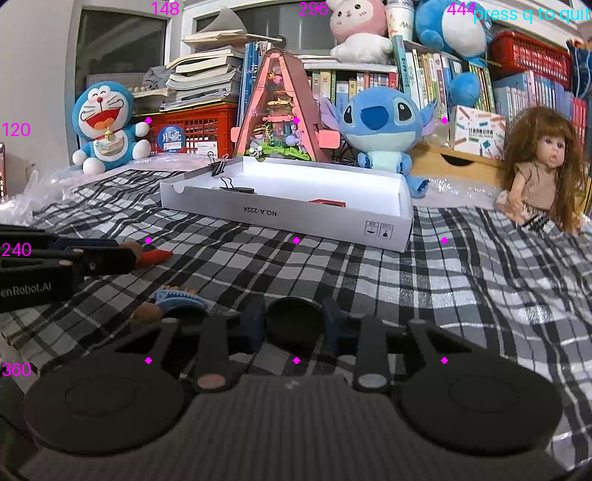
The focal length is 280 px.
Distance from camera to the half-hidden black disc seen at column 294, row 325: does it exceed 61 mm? Yes
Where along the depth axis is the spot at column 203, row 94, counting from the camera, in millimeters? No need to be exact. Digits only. 564
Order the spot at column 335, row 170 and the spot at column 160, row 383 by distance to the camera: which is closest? spot at column 160, row 383
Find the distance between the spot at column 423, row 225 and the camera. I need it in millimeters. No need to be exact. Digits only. 316
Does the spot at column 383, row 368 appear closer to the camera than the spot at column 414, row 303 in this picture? Yes
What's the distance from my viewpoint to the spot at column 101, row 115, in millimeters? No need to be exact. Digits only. 510
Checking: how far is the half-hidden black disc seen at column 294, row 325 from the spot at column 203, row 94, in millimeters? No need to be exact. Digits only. 609
